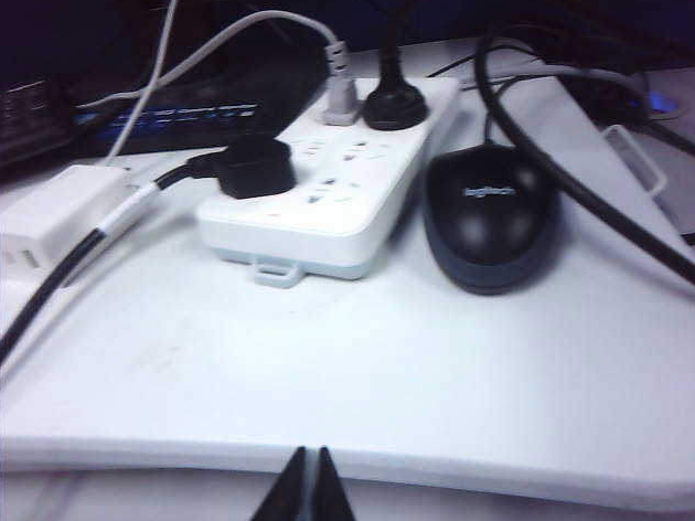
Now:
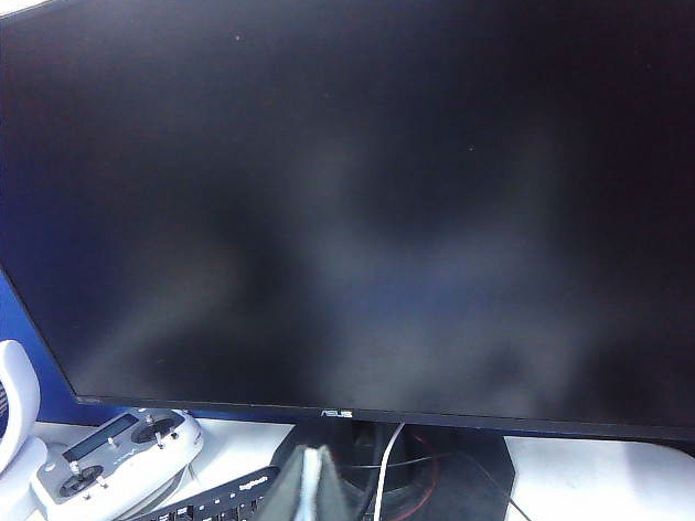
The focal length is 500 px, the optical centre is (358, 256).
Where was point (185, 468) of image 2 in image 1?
out of view
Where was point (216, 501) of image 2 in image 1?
out of view
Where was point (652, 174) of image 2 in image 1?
out of view
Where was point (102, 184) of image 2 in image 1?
out of view
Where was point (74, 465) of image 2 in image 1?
out of view
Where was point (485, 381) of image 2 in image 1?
out of view
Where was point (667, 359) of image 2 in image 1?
out of view
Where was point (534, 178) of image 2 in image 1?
out of view
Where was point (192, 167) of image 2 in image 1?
out of view
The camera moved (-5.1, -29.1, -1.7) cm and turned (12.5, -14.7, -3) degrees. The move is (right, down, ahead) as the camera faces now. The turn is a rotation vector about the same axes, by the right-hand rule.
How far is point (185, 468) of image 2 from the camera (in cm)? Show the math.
Same point in image 1: out of view, so can't triangulate
Depth: about 60.7 cm
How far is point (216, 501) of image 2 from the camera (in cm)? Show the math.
Same point in image 1: out of view, so can't triangulate
Depth: about 51.7 cm
